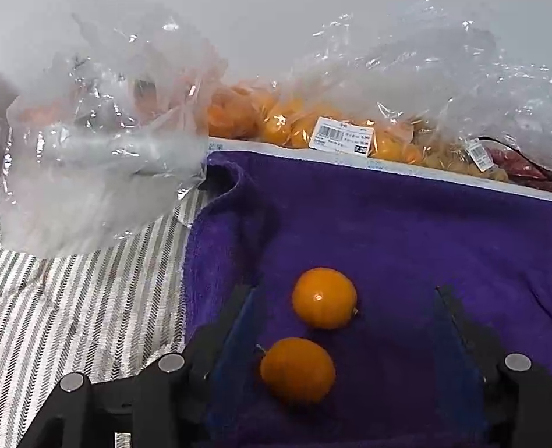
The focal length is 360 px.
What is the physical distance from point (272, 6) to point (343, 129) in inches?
6.48

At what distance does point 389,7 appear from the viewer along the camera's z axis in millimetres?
342

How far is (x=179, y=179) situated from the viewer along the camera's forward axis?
21.4 centimetres

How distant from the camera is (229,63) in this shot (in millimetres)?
375

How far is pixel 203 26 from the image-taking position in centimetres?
35.2

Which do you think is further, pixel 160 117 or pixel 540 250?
pixel 540 250

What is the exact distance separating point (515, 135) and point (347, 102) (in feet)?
0.668

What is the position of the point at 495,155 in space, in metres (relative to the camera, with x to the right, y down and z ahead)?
(0.266, -0.083, 0.372)

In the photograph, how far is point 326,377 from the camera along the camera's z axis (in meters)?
0.149

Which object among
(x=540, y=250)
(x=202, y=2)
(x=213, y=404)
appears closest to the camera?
(x=213, y=404)

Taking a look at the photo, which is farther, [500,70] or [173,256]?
[500,70]

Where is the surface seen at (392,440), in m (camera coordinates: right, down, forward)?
(0.041, 0.086, 0.117)

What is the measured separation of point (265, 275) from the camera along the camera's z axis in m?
0.218

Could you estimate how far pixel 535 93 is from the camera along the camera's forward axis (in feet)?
1.169

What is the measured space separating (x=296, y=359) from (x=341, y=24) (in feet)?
1.163

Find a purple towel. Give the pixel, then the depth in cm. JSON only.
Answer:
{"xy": [409, 223], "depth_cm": 27.5}

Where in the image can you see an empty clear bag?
(100,159)

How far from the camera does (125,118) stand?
0.217 meters

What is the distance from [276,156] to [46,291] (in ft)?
0.619
